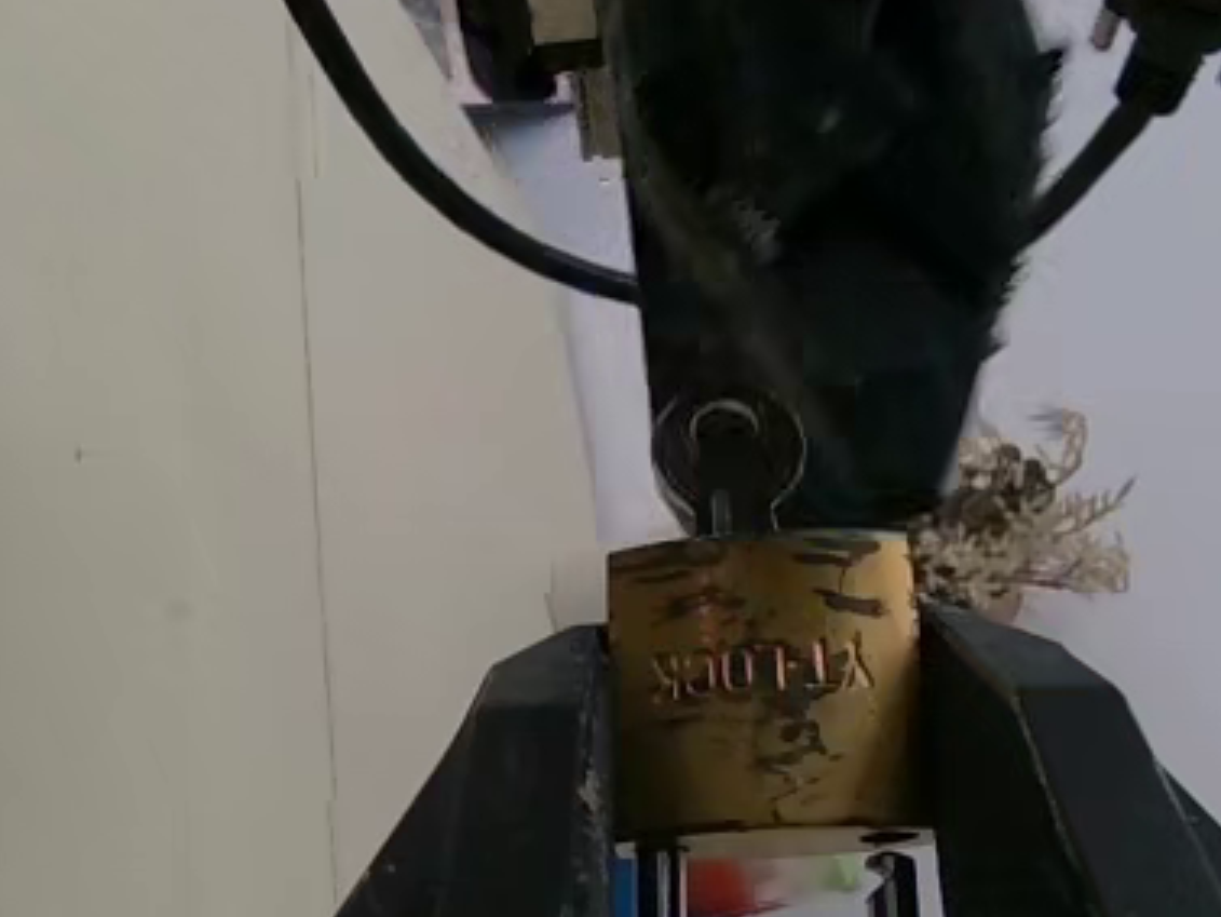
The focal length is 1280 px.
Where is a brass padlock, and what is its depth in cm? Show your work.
Location: (762, 685)
Endpoints: (615, 688), (919, 680)
Size in the image = √((919 - 615)² + (688 - 680)²) = 304 px
Physical size ≈ 2.2 cm
Depth = focal length · physical size / size in the image = 1280 · 2.2 / 304 = 9.3 cm
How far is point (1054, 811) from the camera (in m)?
0.069
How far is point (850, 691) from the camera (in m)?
0.091
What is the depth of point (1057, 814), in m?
0.069
